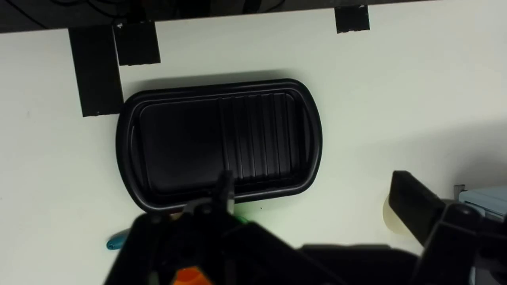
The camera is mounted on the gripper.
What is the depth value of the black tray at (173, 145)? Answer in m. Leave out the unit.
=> 0.377
